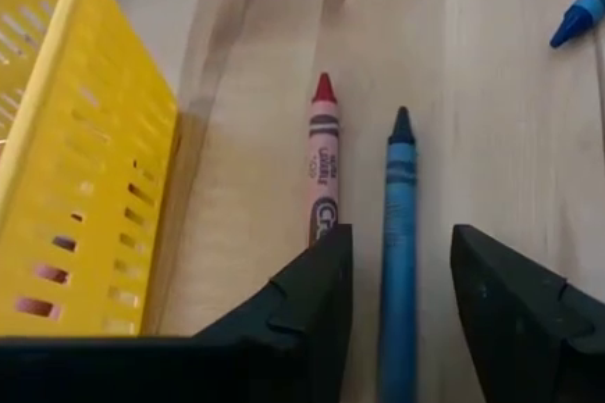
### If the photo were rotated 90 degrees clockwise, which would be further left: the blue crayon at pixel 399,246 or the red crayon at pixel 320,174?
The blue crayon.

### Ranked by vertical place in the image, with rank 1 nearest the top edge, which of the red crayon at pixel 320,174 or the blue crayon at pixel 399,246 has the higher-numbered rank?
The blue crayon.

